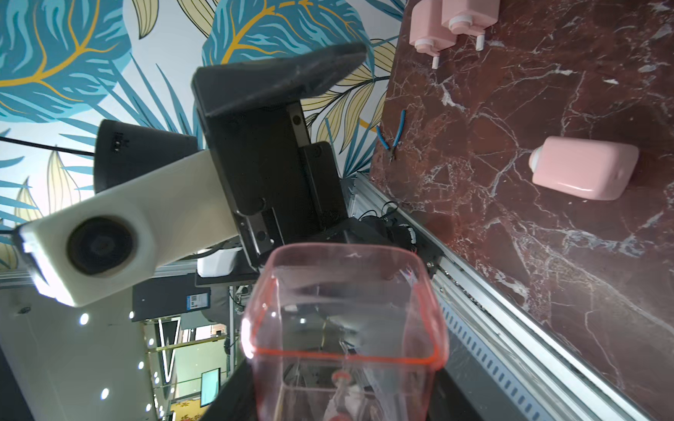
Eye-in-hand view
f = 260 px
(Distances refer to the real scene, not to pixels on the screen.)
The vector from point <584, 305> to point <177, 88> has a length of 813 mm.
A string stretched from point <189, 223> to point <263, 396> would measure 93 mm.
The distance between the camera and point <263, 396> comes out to 67 mm.
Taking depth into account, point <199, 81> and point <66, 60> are 650 mm apart.
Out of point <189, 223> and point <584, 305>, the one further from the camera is point <584, 305>.
